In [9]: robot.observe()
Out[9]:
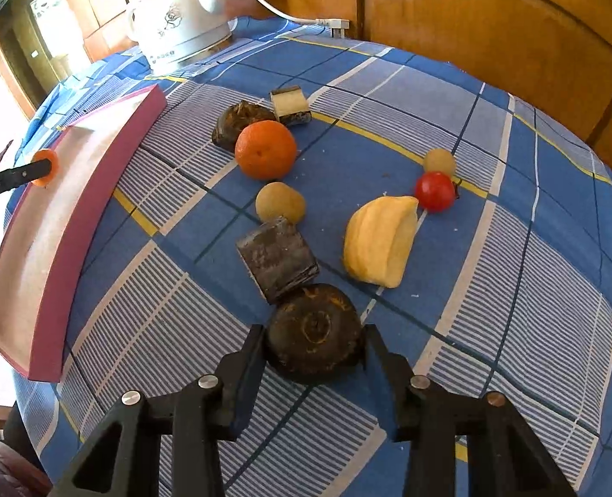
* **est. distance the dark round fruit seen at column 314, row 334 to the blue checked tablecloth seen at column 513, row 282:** 13 centimetres
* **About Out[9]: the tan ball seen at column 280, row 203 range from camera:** 14 centimetres
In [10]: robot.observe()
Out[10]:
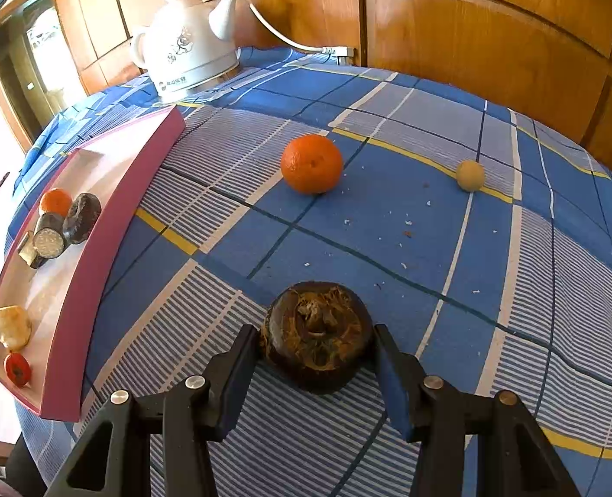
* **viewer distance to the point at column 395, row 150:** 20 centimetres
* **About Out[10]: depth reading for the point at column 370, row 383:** 10 centimetres
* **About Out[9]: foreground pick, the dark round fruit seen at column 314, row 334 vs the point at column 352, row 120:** the dark round fruit seen at column 314, row 334
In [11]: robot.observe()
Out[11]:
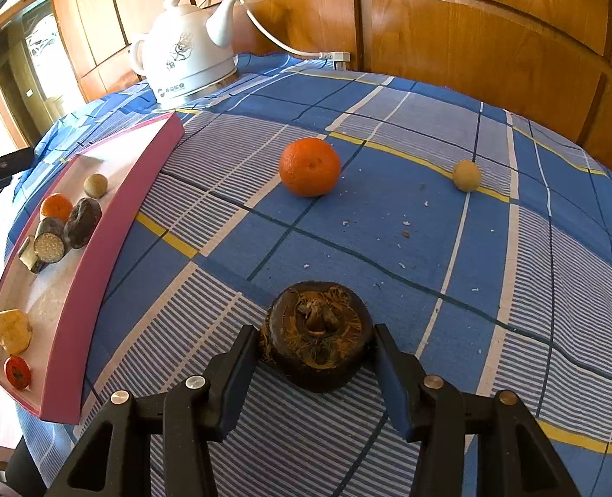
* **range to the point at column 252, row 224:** 17 centimetres
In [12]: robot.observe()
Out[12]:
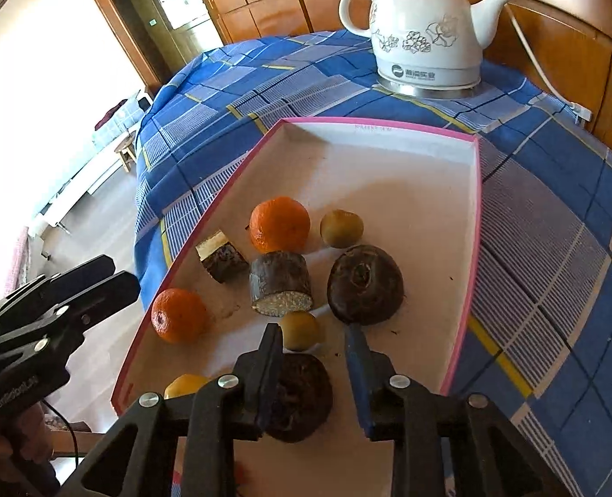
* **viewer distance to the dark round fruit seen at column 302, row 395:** 11 centimetres
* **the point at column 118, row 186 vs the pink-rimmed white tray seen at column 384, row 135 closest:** the pink-rimmed white tray seen at column 384, row 135
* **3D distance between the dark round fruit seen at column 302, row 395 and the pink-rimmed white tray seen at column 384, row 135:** 21 centimetres
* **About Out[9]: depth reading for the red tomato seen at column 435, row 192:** 14 centimetres
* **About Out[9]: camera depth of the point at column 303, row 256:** 11 centimetres
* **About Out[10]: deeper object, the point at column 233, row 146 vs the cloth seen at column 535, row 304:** the point at column 233, row 146
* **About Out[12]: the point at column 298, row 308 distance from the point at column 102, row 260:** 14 centimetres
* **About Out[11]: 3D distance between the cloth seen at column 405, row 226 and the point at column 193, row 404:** 15 centimetres
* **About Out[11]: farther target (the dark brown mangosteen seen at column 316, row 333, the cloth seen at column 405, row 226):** the cloth
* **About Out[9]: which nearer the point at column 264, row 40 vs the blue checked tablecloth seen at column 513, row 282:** the blue checked tablecloth seen at column 513, row 282
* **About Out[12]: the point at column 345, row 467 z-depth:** 11 centimetres
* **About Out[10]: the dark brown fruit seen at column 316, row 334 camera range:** 10 centimetres
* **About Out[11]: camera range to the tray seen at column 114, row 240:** 16 centimetres
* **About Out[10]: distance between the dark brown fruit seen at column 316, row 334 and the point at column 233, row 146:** 19 centimetres
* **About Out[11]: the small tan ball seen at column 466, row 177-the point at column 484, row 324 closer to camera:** the point at column 484, row 324
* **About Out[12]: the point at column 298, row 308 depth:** 15 centimetres
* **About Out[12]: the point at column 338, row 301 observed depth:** 14 centimetres
